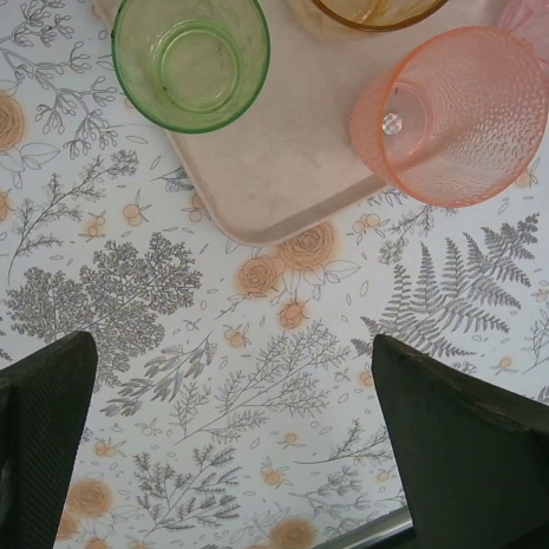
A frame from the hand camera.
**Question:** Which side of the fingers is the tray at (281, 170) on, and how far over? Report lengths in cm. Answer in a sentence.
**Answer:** Lining my fingers up with the tray at (281, 170) takes a sideways move of 3.2cm to the right.

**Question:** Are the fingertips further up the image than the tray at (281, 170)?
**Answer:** No.

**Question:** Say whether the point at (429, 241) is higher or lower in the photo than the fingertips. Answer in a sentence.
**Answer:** In the photo, the point at (429, 241) appears higher than the fingertips.

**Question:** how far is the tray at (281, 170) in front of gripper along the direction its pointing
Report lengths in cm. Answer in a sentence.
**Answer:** The forward offset of the tray at (281, 170) from the gripper's fingertips along the gripper's pointing direction is 17.4cm.

